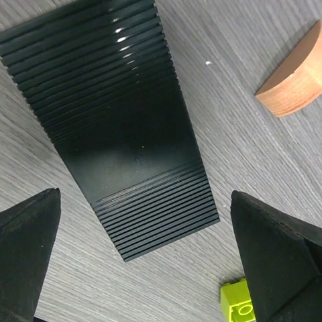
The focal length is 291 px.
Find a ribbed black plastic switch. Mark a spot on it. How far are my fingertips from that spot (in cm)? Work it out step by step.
Where the fingertips would meet: pixel (144, 197), depth: about 14.9 cm
Ribbed black plastic switch: pixel (113, 122), depth: about 13.3 cm
Forward = object depth - fingertip depth = 13.3 - 14.9 = -1.6 cm
Right of the fingertips: about -1.4 cm
Down from the fingertips: about -3.7 cm
Distance = sqrt(forward^2 + right^2 + down^2) = sqrt((-1.6)^2 + (-1.4)^2 + (-3.7)^2) = 4.3 cm
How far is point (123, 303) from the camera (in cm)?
23.9
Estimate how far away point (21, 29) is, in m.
0.11
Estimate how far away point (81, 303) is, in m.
0.23
